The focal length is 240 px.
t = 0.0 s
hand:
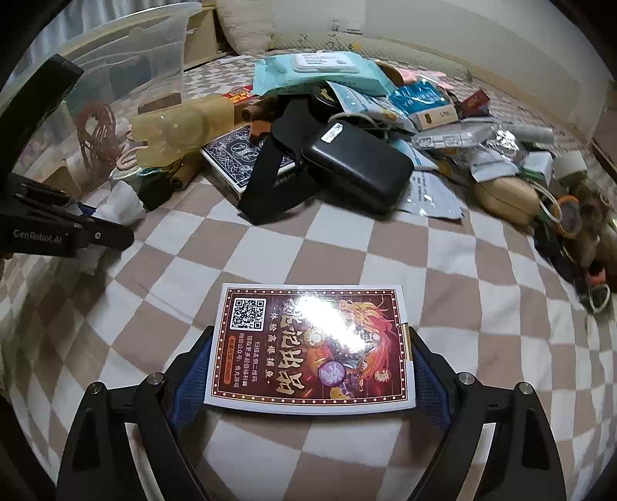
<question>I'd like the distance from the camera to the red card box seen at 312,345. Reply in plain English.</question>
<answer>I'd say 0.094 meters.</answer>
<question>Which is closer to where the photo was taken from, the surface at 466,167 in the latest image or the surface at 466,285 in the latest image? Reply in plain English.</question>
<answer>The surface at 466,285 in the latest image is in front.</answer>
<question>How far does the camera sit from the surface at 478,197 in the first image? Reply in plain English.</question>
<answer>0.176 meters or so.</answer>
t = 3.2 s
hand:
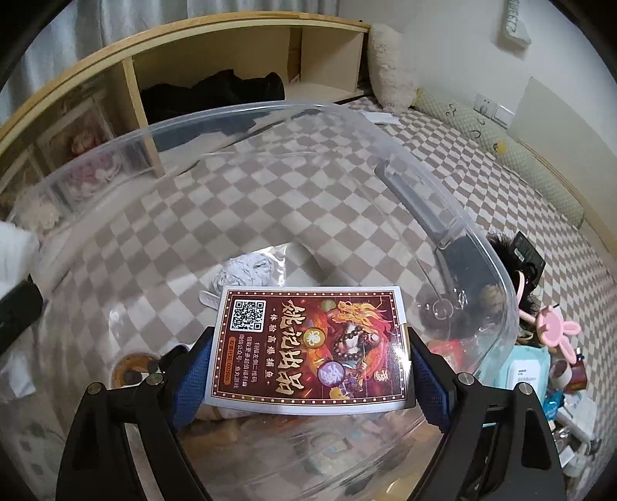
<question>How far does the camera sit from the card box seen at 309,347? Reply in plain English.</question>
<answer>Close to 0.094 meters.</answer>
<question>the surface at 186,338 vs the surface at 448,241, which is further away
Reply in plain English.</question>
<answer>The surface at 186,338, it's more distant.</answer>
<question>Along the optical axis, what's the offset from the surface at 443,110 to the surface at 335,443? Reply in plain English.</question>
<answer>Looks like -0.465 meters.</answer>
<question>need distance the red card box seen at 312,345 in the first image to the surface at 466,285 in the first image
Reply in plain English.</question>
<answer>That's roughly 0.106 meters.</answer>
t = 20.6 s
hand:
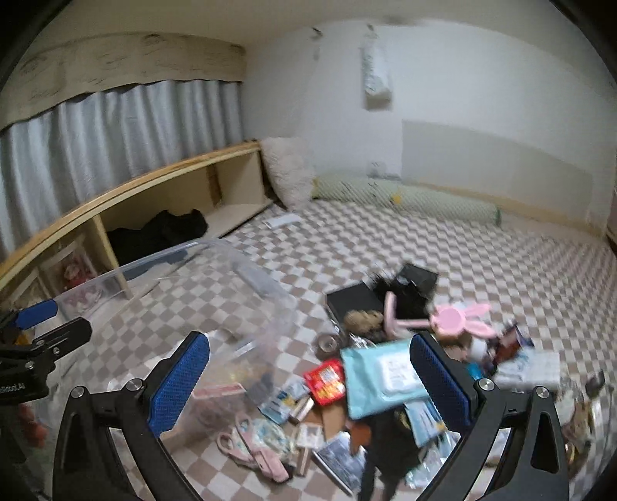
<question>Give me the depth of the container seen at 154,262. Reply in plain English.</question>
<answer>I'd say 0.348 meters.</answer>
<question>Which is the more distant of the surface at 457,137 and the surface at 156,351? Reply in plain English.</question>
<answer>The surface at 457,137, it's more distant.</answer>
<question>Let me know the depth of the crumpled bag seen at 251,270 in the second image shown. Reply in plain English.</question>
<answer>Roughly 0.280 meters.</answer>
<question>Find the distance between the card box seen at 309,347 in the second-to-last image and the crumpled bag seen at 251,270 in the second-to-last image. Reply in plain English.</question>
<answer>Best guess: 0.202 meters.</answer>
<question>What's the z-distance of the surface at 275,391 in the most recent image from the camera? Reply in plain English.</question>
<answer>Roughly 0.373 meters.</answer>
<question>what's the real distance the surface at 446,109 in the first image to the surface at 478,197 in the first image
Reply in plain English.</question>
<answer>Straight line: 0.105 meters.</answer>
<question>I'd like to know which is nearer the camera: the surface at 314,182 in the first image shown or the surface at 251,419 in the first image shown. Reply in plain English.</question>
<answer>The surface at 251,419 in the first image shown is nearer the lens.</answer>
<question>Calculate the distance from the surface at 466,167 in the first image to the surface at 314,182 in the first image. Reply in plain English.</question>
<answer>Roughly 0.146 meters.</answer>
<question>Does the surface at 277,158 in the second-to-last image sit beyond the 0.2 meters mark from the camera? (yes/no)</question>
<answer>yes</answer>
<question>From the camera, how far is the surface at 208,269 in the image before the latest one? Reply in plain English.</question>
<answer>About 0.308 meters from the camera.</answer>
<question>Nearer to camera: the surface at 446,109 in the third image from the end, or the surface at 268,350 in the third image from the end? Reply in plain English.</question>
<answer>The surface at 268,350 in the third image from the end is the nearer one.</answer>
